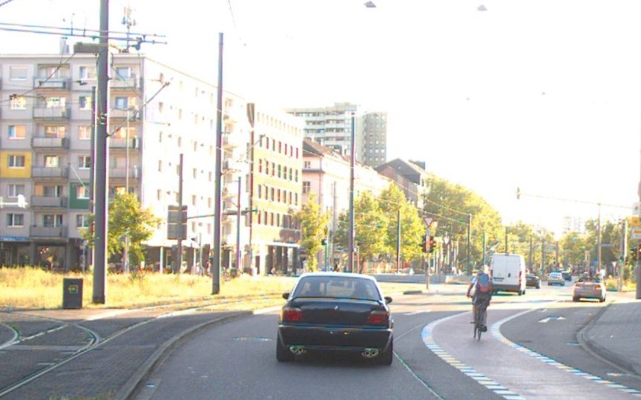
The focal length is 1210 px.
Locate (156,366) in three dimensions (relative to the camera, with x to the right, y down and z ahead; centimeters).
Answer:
(-217, 213, 1648)

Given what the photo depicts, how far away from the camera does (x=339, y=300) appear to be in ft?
59.3

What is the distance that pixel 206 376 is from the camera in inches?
629

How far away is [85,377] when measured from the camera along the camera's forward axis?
14905 millimetres

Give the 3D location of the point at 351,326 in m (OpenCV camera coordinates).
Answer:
(0.47, 1.80, 18.07)

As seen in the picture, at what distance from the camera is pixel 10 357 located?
1850 cm

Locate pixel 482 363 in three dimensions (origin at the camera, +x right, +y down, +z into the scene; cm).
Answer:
(261, 252, 1928)

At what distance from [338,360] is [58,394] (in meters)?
7.05

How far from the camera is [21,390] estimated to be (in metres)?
13.9

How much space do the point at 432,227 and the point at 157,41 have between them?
5553 cm

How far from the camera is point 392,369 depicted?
58.7 feet

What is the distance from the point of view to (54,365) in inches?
700

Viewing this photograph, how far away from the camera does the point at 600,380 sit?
1678cm

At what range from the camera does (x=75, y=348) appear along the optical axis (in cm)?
2057
